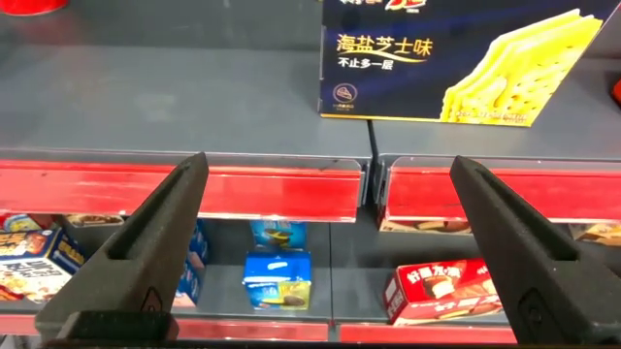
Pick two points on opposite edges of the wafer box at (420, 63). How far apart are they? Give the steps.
Real size ≈ 15.8 cm
Opposite edges: (322, 63), (575, 63)
Size in the image = 575 - 322 = 253 px
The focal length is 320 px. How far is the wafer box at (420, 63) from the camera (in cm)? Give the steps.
Distance from the camera = focal length * real size / size in the image = 320 * 15.8 / 253 = 20.0 cm
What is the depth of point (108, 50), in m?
0.31
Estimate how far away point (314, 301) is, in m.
0.58
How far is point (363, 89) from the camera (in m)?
0.22
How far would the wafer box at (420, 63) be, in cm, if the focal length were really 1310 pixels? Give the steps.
Distance from the camera = focal length * real size / size in the image = 1310 * 15.8 / 253 = 81.8 cm
